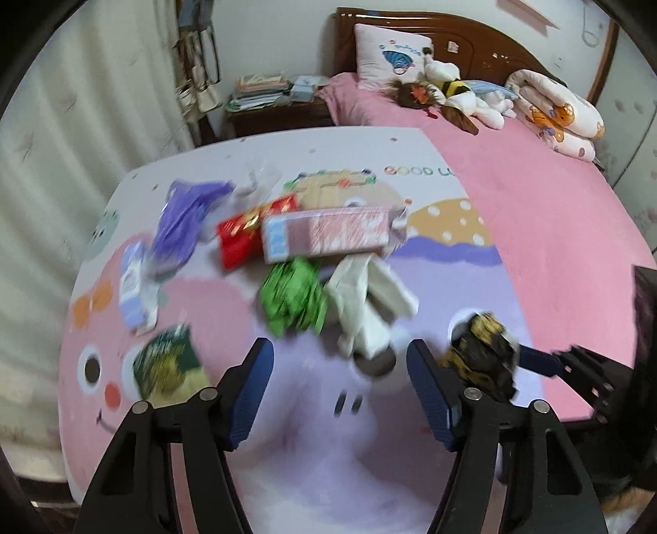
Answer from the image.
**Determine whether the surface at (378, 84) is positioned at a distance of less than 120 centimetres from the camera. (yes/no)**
Yes

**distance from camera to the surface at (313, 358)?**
About 20.8 centimetres

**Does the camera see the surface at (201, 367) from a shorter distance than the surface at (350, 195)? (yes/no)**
Yes

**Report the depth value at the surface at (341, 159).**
About 34.9 centimetres

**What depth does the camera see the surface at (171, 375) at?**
About 15.3 centimetres

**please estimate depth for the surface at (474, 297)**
About 24.0 centimetres

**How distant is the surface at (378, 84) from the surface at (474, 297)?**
About 100.1 centimetres

